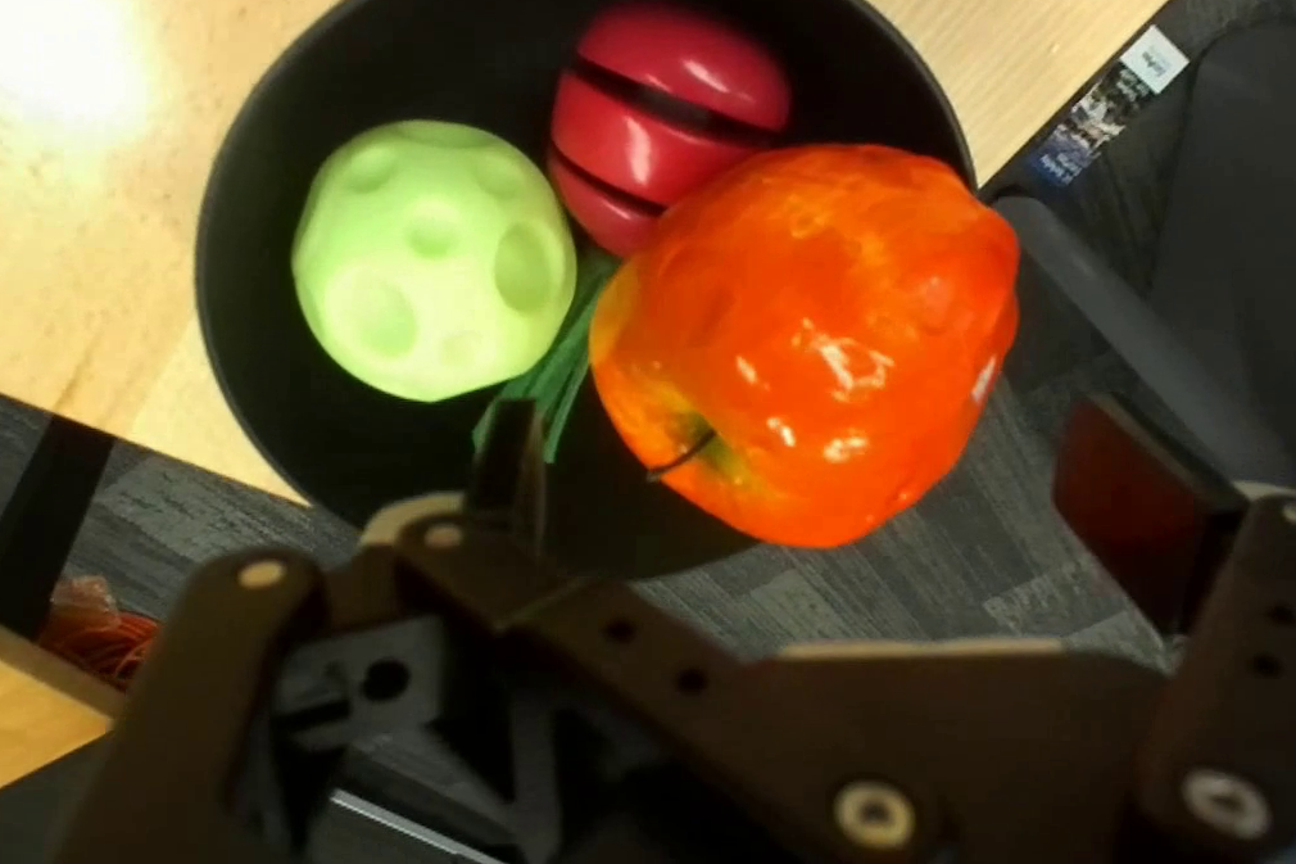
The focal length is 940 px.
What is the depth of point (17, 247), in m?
0.272
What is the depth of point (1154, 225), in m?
1.148
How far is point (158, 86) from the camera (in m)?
0.253
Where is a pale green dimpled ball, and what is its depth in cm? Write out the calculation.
Pixel: (435, 261)
Edge pixels: (297, 295), (565, 220)
Size in pixels = √((565 − 297)² + (295 − 220)²) = 278 px
Actual size ≈ 7.0 cm
Depth = focal length × actual size / size in pixels = 940 × 7.0 / 278 = 23.7 cm
